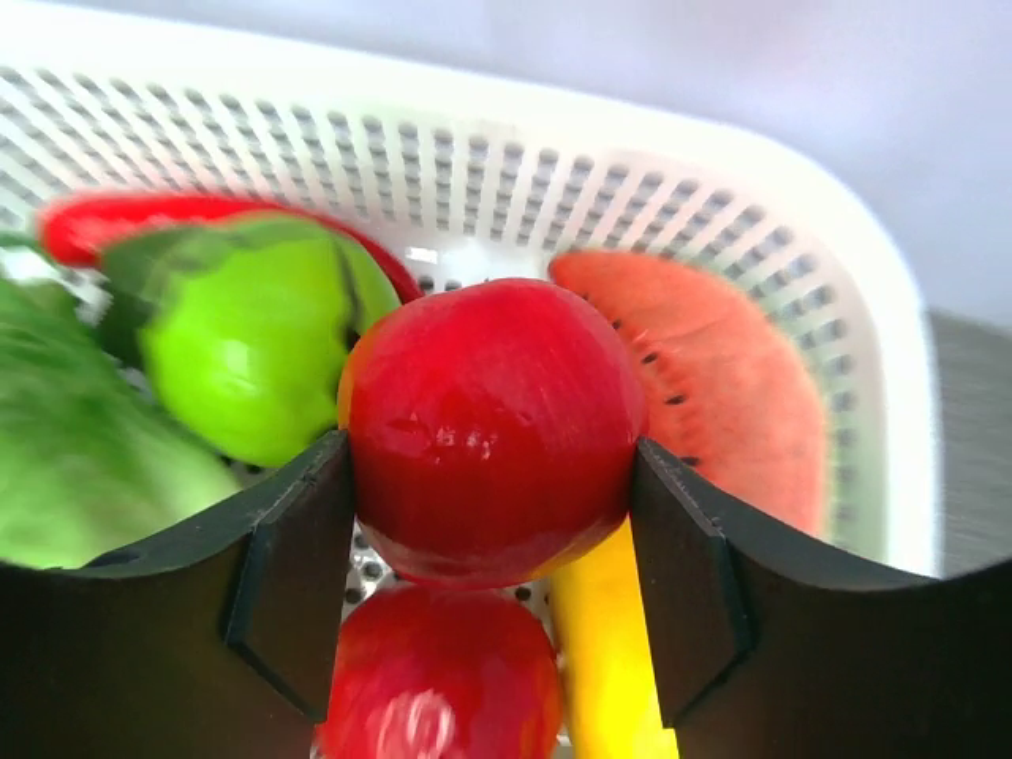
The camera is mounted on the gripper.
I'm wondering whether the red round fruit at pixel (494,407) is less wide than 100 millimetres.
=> Yes
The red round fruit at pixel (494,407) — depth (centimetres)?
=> 12
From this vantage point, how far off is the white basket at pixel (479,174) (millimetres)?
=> 219
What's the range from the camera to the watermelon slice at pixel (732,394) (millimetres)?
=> 201
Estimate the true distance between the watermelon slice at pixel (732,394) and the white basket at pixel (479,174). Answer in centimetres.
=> 11
